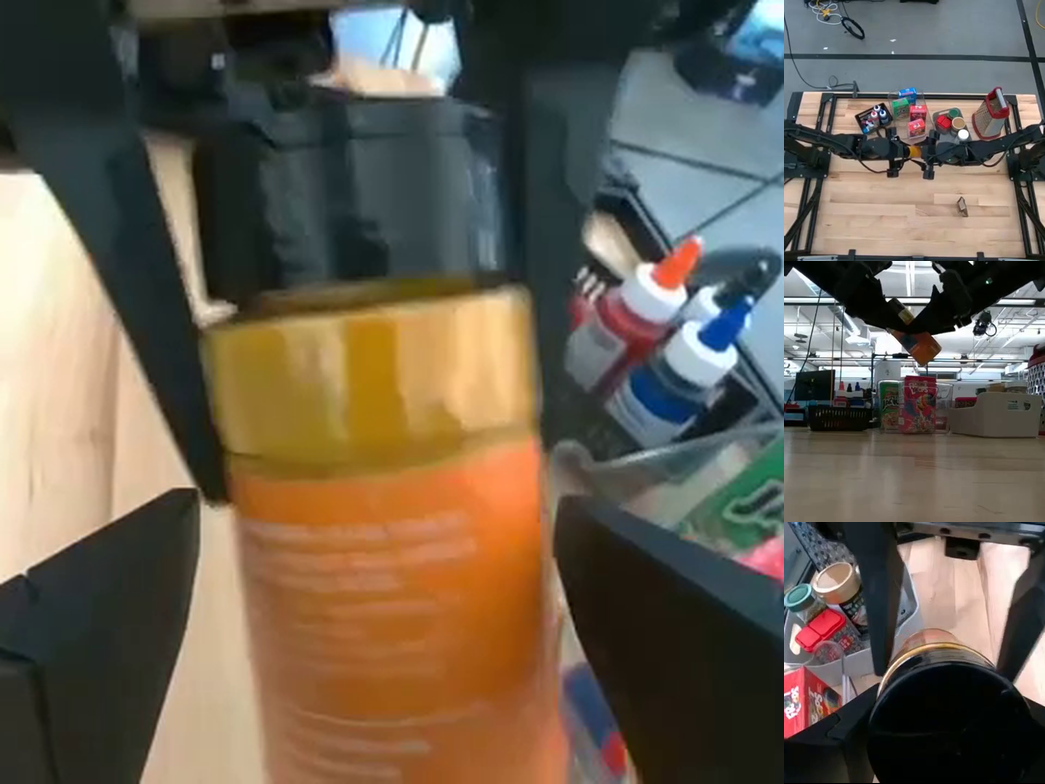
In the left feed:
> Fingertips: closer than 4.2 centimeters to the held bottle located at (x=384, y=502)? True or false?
True.
